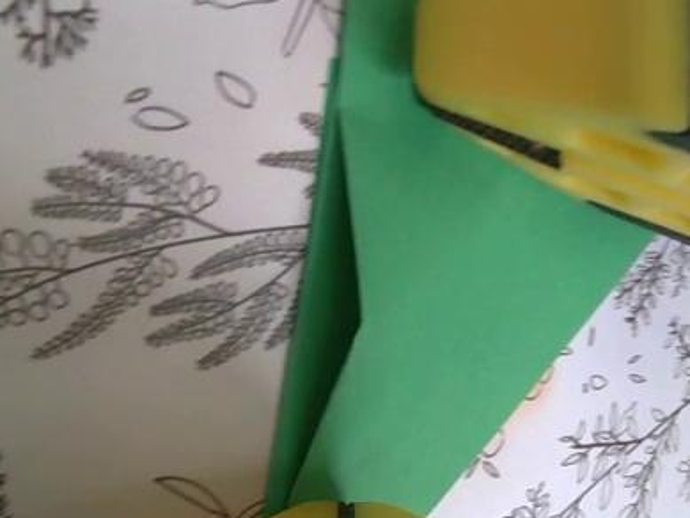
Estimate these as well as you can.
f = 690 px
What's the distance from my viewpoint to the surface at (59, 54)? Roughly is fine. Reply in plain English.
Roughly 3 in from the viewpoint.
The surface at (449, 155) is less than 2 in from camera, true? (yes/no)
no
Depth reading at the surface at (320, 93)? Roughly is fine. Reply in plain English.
The depth is 4 in.
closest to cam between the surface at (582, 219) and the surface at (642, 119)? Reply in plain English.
That's the surface at (642, 119).
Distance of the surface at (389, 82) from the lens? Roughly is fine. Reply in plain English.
Roughly 4 in from the viewpoint.
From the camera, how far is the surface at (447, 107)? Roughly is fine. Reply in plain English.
It's about 4 in away.
